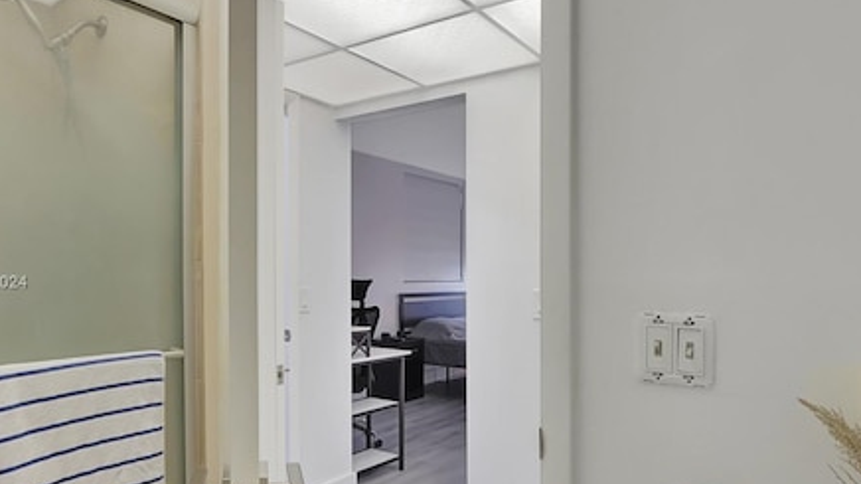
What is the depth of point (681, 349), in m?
0.94
